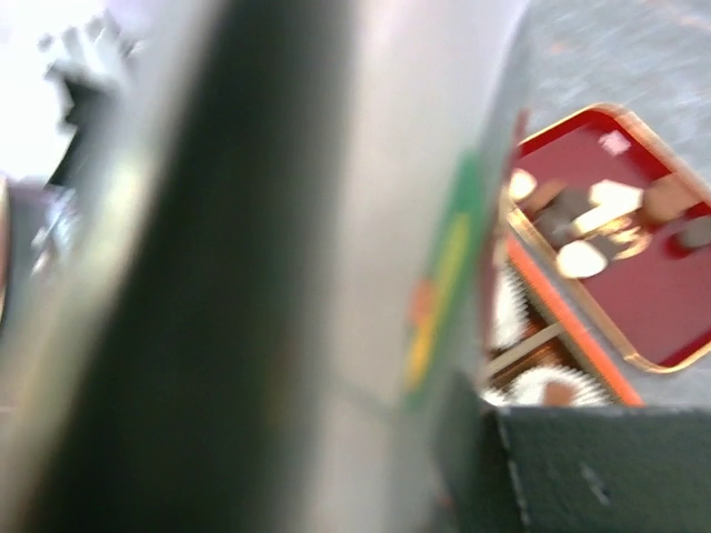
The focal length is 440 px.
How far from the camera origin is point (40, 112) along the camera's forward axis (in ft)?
0.904

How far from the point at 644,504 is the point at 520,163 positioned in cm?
45.1

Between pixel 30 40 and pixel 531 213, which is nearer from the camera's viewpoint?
pixel 531 213

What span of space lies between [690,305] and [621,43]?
1.040 feet

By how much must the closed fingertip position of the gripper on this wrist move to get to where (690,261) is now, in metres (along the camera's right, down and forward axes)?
(0.309, -0.026, 0.242)

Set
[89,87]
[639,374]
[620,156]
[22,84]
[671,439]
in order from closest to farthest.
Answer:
[671,439], [22,84], [89,87], [639,374], [620,156]

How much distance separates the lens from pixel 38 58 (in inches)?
20.53

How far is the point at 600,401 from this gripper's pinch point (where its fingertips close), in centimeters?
26.3

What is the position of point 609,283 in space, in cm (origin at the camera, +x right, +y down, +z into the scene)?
(23.0, 1.4, 38.7)

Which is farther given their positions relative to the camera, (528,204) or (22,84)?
(528,204)

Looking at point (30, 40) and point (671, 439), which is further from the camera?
point (30, 40)

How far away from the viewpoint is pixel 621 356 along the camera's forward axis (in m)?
0.364

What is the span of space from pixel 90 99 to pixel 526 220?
374 millimetres

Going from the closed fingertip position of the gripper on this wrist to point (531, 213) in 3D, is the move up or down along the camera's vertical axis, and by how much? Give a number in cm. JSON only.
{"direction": "up", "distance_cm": 7.1}

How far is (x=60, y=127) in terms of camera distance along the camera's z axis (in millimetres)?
281

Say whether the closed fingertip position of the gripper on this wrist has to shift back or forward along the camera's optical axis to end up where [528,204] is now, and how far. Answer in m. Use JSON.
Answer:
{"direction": "forward", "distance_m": 0.258}

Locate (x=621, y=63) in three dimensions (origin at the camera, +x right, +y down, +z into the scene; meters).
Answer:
(0.303, -0.230, 0.485)

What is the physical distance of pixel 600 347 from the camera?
368 millimetres

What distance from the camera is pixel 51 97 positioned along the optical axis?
0.288 metres

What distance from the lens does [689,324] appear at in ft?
1.216

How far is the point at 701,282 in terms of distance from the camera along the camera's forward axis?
38.4 cm

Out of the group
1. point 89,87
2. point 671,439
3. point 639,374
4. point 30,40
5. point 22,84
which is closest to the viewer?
point 671,439

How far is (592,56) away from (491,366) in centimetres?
39.3

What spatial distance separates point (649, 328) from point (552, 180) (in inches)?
6.34

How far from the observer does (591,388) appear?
322 millimetres

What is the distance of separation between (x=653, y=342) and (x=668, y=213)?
0.120m

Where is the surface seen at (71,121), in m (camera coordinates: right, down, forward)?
(-0.187, -0.097, 0.285)
